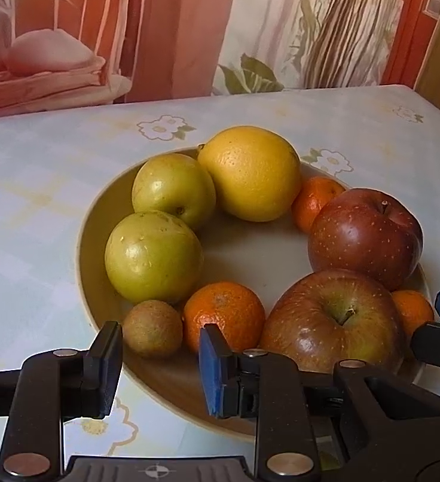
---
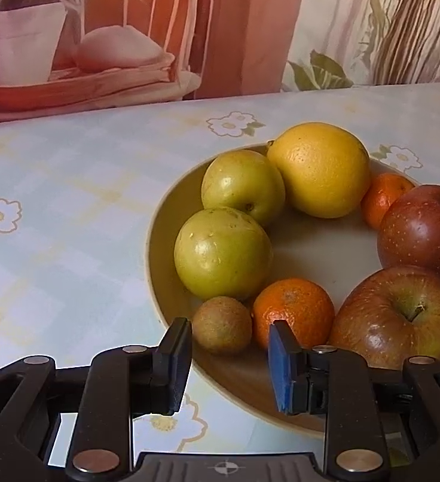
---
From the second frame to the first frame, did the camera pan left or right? right
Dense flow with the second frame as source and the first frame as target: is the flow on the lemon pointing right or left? left
